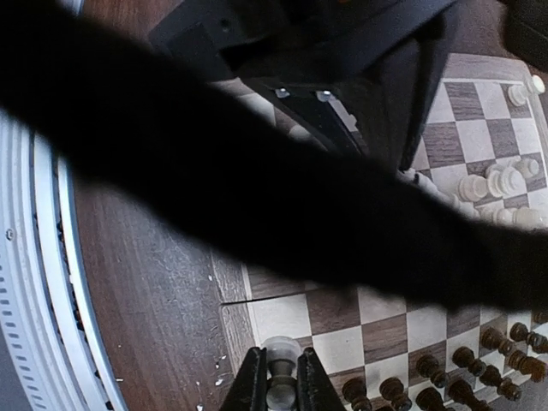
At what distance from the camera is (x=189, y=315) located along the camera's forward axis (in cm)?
18.5

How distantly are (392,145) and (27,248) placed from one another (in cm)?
27.3

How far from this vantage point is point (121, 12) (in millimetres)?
195

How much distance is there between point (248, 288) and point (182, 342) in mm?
76

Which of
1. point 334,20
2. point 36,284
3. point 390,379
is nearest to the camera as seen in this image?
point 334,20

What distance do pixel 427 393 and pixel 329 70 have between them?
213 mm

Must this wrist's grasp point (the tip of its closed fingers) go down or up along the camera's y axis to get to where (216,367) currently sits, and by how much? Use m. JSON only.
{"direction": "down", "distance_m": 0.064}

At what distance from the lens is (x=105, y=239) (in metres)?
0.186

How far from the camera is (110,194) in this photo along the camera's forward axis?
0.188m

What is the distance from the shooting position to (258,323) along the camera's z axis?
6.30 inches

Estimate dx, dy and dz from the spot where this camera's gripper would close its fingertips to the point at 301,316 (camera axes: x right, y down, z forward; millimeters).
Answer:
(12, 11, 69)

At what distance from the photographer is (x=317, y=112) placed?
0.113m

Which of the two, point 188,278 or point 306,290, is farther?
point 188,278

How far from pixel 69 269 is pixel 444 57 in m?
0.267

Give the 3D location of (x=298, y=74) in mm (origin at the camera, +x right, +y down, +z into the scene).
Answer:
(4, -25, 54)

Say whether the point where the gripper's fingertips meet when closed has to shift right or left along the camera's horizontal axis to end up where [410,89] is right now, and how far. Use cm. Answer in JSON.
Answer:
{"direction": "right", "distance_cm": 3.6}

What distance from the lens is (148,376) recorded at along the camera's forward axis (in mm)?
182

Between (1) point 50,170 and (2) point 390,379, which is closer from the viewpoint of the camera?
(2) point 390,379

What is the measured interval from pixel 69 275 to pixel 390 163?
0.778ft

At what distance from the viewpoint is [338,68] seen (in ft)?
0.163

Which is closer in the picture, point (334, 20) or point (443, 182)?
point (334, 20)

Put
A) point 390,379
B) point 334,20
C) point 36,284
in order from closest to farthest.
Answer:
1. point 334,20
2. point 390,379
3. point 36,284

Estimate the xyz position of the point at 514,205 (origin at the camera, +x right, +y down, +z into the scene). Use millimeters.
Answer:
(175, 2, 166)

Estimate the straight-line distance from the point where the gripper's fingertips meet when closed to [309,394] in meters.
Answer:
0.030

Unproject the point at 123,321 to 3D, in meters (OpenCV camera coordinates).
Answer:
(-0.115, 0.088, 0.184)

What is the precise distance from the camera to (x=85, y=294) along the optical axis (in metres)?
0.183

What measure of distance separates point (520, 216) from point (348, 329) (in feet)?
0.449
